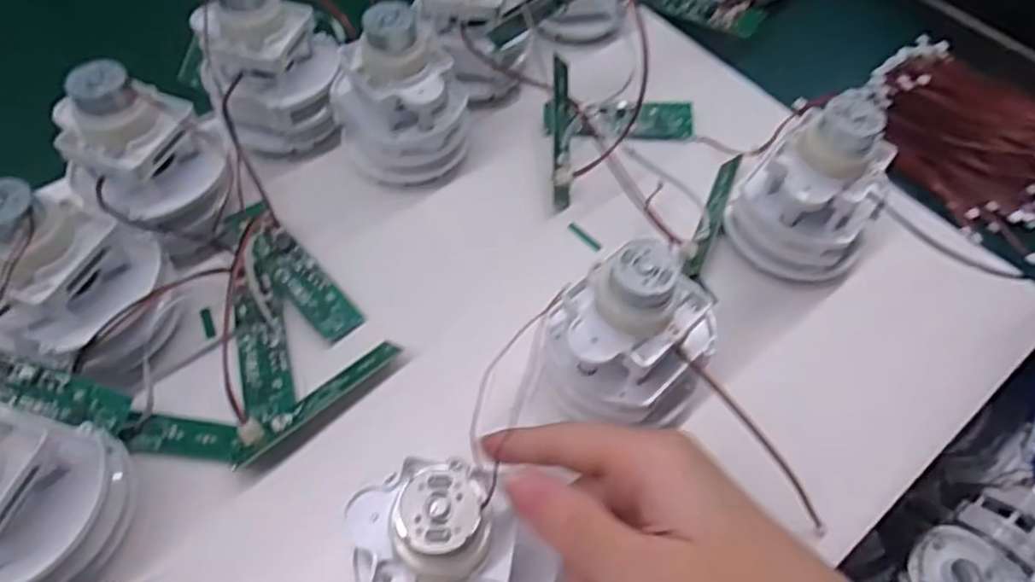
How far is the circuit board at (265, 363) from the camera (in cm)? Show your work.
Edge pixels: (247, 291), (266, 422)
Actual size ≈ 6.0 cm
Apparent size = √((266 − 247)² + (422 − 291)²) = 132 px
Focal length ≈ 660 px
Depth = focal length × actual size ÷ apparent size = 660 × 6.0 ÷ 132 = 30.0 cm
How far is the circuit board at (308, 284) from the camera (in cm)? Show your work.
Edge pixels: (258, 232), (347, 335)
Actual size ≈ 6.6 cm
Apparent size = √((347 − 258)² + (335 − 232)²) = 136 px
Depth = focal length × actual size ÷ apparent size = 660 × 6.6 ÷ 136 = 32.0 cm
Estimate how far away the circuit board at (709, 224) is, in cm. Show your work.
Edge pixels: (736, 156), (692, 277)
Actual size ≈ 6.9 cm
Apparent size = √((736 − 692)² + (277 − 156)²) = 129 px
Depth = focal length × actual size ÷ apparent size = 660 × 6.9 ÷ 129 = 35.3 cm
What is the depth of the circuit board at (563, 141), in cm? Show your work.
Edge pixels: (562, 59), (561, 211)
Actual size ≈ 8.3 cm
Apparent size = √((562 − 561)² + (211 − 59)²) = 152 px
Depth = focal length × actual size ÷ apparent size = 660 × 8.3 ÷ 152 = 36.0 cm
